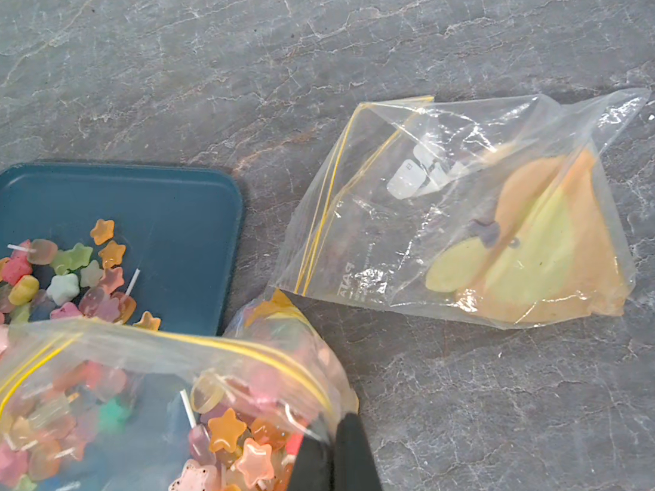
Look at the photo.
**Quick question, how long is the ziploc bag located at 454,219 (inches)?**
roughly 9.0 inches

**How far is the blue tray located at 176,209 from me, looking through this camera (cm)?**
roughly 34.3 centimetres

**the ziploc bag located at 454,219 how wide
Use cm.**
roughly 15.5 centimetres

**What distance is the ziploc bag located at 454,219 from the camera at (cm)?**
roughly 29.3 centimetres

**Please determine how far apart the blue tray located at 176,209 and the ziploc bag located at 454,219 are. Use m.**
roughly 0.228 metres

